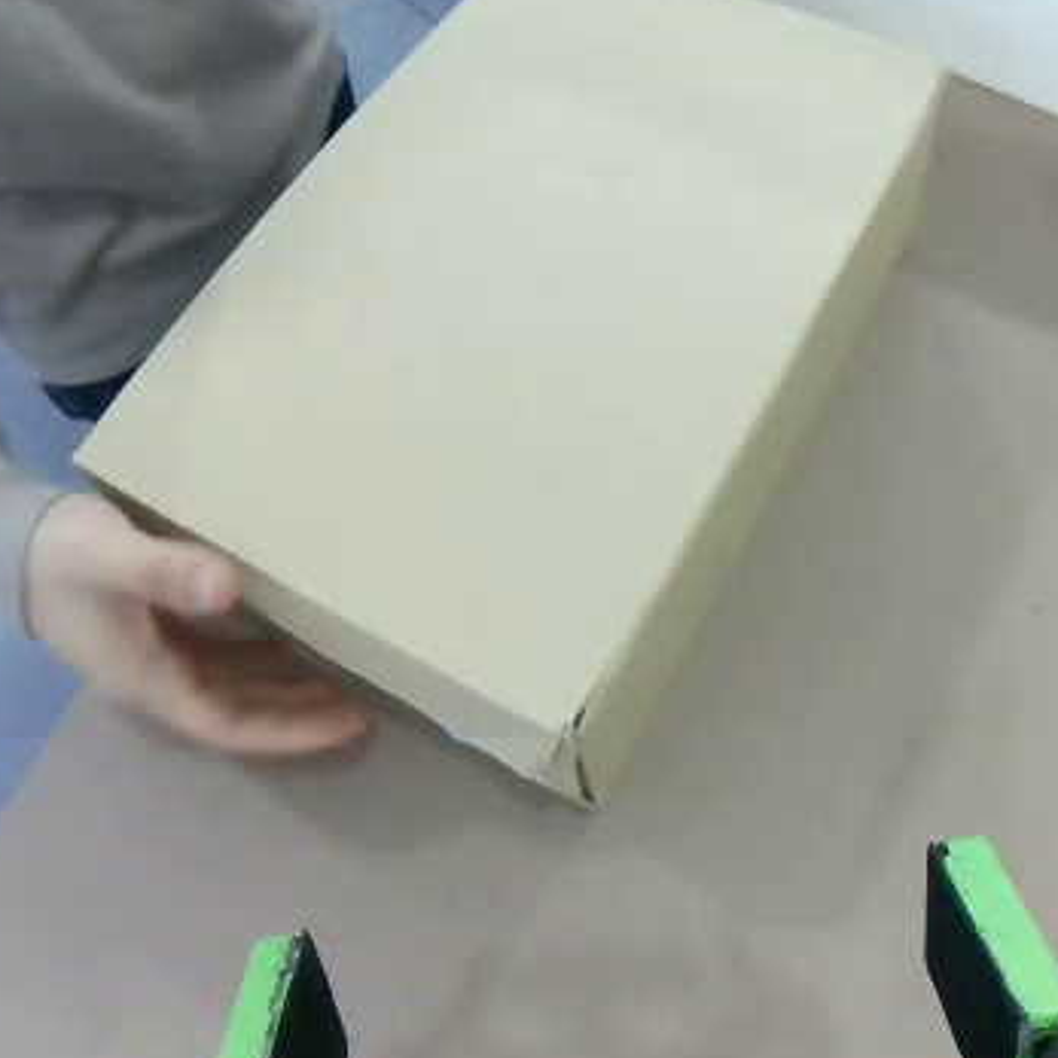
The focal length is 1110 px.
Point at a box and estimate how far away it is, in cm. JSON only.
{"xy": [538, 330], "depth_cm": 38.8}
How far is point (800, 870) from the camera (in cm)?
42.3
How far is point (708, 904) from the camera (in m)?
0.422
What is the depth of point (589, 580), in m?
0.351
